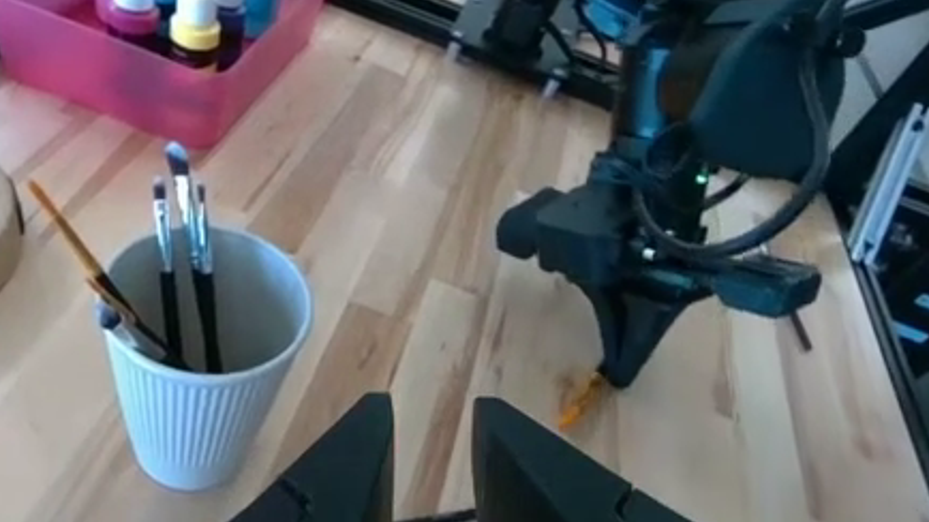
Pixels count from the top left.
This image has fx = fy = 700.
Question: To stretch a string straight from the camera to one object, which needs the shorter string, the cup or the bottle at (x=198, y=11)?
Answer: The cup

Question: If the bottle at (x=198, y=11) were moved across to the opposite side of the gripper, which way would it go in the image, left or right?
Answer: Right

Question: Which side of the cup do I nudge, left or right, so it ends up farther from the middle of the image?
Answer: Right

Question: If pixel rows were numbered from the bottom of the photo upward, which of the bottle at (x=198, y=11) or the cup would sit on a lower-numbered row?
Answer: The cup

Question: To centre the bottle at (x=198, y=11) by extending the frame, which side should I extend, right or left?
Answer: Left

